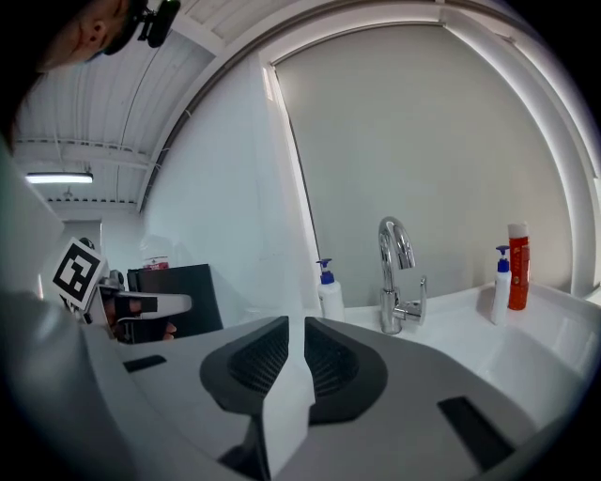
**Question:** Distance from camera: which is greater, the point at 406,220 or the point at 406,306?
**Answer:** The point at 406,220

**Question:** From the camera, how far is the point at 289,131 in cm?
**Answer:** 61.4 cm

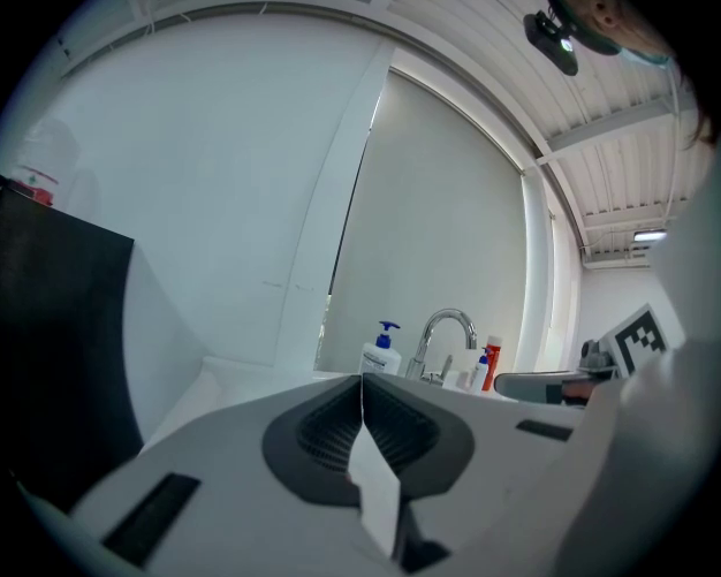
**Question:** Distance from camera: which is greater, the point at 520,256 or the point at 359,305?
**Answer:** The point at 520,256

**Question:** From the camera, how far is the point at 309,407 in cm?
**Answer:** 6.8 cm

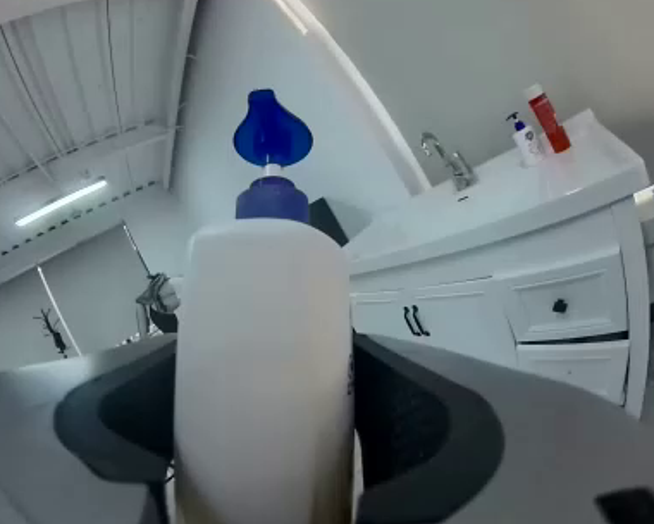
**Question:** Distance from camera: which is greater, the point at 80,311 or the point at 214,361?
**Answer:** The point at 80,311

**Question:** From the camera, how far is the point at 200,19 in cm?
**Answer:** 136.1 cm

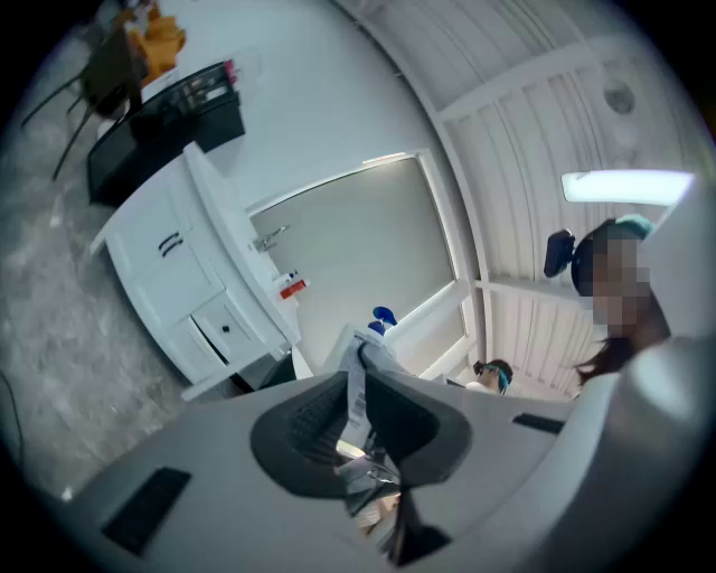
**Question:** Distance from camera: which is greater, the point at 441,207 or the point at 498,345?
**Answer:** The point at 498,345

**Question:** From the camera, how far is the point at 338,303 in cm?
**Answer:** 151.9 cm

